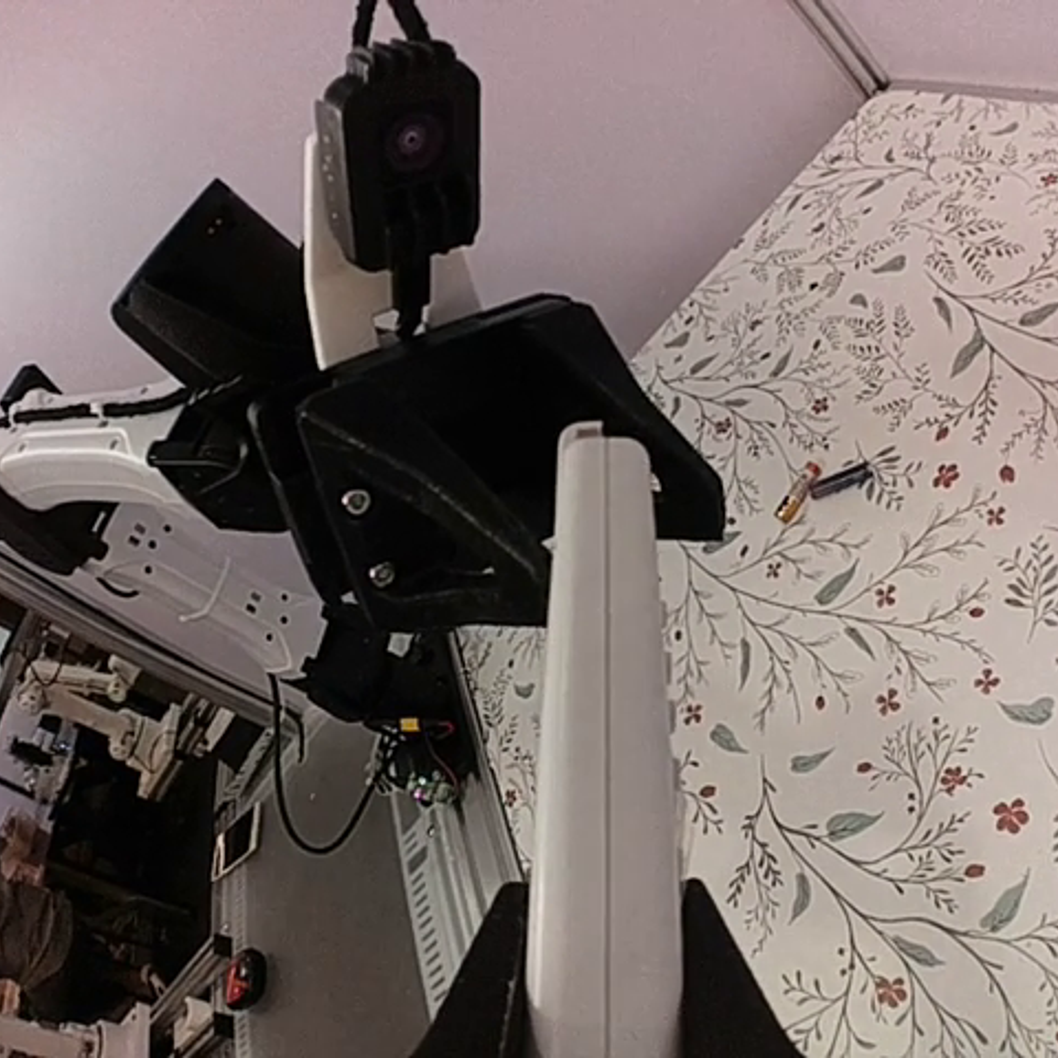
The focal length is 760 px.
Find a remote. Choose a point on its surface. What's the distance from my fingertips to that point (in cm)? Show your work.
Where the fingertips would meet: pixel (600, 913), depth ~ 9.3 cm
Remote: pixel (600, 664), depth ~ 9.5 cm
Ahead = object depth - fingertip depth = 9.5 - 9.3 = 0.2 cm
Right of the fingertips ~ 0.0 cm
Down from the fingertips ~ -3.5 cm
Total distance = sqrt(ahead**2 + right**2 + down**2) = sqrt(0.2**2 + 0.0**2 + (-3.5)**2) = 3.5 cm
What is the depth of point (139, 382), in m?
0.635
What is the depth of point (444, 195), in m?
0.172
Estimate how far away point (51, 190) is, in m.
0.522
